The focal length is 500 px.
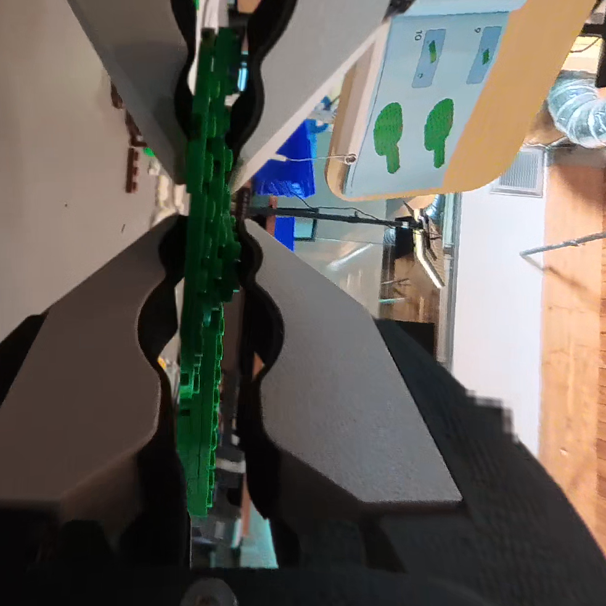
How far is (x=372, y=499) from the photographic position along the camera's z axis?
0.226 ft

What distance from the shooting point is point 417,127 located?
54.6 cm

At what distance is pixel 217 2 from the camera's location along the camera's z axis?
20.03 inches

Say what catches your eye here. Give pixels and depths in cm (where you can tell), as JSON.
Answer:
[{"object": "blue bin", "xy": [291, 161]}, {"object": "green brick plate", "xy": [208, 250], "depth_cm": 10.9}]

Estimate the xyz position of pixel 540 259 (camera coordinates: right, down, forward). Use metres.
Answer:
(1.783, -0.374, 4.263)

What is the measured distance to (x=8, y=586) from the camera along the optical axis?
0.050 m

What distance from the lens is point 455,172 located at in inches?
24.41

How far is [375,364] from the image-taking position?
3.52 inches

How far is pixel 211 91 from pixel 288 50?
1.8cm

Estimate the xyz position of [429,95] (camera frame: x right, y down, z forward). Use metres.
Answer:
(0.123, -0.214, 0.520)

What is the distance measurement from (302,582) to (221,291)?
72 mm

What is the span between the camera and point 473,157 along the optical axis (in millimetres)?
611

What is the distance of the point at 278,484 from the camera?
0.074 meters
